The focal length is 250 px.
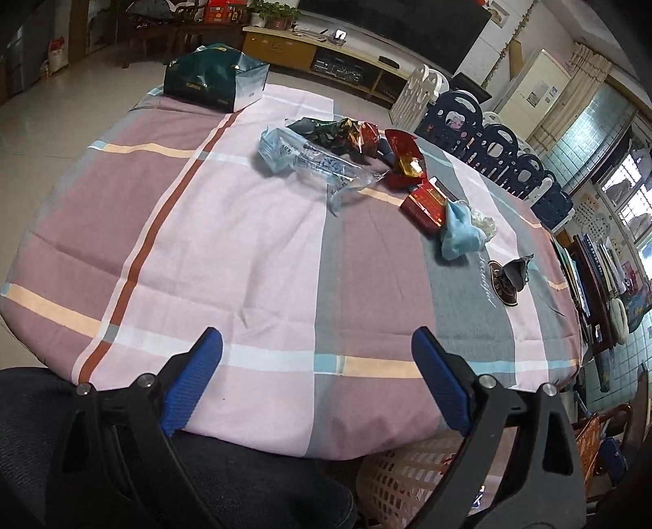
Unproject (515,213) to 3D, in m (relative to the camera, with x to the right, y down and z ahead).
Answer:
(0.528, -0.126, 0.496)

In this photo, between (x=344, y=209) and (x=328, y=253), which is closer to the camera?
(x=328, y=253)

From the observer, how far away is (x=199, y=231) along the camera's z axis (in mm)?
195

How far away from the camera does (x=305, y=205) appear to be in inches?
9.81

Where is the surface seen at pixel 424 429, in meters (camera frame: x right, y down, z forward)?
(0.094, 0.145, 0.164)

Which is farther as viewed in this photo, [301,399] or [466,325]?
[466,325]

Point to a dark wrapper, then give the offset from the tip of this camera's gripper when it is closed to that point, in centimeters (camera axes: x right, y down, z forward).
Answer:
[516,271], offset (27.9, -2.1, 13.5)

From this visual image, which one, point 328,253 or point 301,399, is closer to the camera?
point 301,399

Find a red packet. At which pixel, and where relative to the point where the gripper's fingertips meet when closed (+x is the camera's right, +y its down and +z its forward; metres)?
[426,206], offset (0.140, -0.104, 0.158)

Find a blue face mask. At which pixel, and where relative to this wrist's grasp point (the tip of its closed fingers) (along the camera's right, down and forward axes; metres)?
(461, 234), offset (0.169, -0.066, 0.124)

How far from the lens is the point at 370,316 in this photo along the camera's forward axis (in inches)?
8.08

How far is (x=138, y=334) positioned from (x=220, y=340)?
0.261ft

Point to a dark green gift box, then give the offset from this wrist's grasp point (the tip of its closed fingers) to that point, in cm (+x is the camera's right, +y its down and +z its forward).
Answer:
(216, 77), offset (-14.4, -30.2, 14.0)

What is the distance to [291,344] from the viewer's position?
0.170 meters

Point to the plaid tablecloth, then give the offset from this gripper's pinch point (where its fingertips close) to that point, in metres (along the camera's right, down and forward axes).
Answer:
(245, 244), offset (-0.058, -0.049, 0.073)

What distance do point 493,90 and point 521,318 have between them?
3.006 meters

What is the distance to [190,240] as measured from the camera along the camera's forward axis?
188 millimetres

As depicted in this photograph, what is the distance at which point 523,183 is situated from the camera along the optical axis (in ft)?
4.439

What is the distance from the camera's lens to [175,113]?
275mm

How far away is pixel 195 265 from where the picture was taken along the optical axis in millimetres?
179

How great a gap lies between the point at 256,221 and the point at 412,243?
17.5cm

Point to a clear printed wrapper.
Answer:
[310, 163]

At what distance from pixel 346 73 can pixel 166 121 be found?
210.7 centimetres
